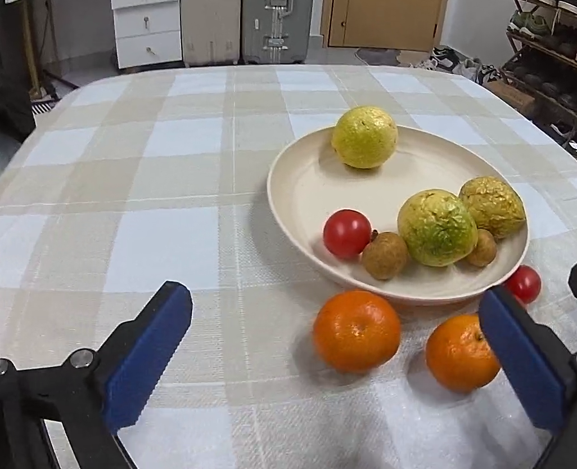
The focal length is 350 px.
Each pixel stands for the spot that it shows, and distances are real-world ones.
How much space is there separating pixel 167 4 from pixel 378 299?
1869 millimetres

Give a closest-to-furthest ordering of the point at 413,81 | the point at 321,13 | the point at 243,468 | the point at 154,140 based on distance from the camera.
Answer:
the point at 243,468 < the point at 154,140 < the point at 413,81 < the point at 321,13

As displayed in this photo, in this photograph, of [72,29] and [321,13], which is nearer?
[72,29]

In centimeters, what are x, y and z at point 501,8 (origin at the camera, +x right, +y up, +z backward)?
(140.7, 148.6, -161.4)

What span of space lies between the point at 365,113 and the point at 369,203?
8.0 centimetres

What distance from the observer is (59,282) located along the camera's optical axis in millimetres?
217

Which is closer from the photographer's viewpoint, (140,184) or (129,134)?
(140,184)

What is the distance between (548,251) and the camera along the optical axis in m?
0.248

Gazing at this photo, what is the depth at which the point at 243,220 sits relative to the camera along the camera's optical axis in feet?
0.903

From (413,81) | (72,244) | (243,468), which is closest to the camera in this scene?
(243,468)

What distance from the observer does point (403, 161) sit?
1.084ft

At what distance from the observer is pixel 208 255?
0.247m

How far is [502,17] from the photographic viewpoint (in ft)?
5.378

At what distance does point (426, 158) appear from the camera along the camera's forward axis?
13.10 inches

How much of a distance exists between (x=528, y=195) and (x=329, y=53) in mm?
2233

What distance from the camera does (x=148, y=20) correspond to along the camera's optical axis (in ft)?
4.845

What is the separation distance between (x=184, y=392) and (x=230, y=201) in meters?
0.165

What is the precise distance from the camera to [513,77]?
1479mm

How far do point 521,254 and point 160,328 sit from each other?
23.5 centimetres

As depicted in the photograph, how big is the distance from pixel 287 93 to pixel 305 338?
1.181 feet

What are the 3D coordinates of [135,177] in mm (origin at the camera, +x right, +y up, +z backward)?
(-150, 50, -309)

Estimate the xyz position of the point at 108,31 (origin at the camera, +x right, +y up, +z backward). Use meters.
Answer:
(-1.220, 1.233, -1.728)
